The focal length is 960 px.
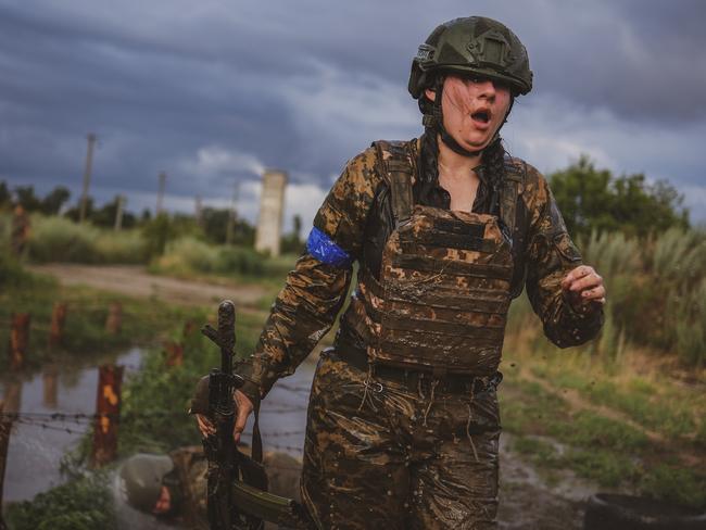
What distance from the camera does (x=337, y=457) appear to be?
3.12 meters

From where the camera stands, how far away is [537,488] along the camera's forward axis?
7.27m

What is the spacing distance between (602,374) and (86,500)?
6.91 meters

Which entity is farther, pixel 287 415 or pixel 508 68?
pixel 287 415

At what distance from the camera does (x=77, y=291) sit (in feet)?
61.6

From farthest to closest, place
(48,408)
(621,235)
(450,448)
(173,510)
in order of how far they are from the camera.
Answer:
(621,235) → (48,408) → (173,510) → (450,448)

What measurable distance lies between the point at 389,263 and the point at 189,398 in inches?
211

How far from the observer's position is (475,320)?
303 cm

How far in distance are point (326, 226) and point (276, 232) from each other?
137 ft

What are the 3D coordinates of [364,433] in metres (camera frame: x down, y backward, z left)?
(0.54, -3.08, -0.04)

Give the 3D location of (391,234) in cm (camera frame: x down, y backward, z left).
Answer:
(-10, -305, -12)

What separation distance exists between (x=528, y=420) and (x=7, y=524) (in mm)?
5346

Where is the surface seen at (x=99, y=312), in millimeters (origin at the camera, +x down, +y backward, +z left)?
(714, -14562, 3831)

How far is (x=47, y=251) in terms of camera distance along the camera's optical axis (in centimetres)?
2855

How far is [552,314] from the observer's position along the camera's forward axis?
10.5 ft

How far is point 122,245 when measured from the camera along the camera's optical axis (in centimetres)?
3341

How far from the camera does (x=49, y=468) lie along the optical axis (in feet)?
22.4

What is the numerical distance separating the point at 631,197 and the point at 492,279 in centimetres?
1479

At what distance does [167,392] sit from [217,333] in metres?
5.28

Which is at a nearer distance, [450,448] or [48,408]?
[450,448]

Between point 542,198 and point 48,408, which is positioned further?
point 48,408

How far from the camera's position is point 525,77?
3.24 metres

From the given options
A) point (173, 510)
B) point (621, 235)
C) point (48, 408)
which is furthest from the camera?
point (621, 235)
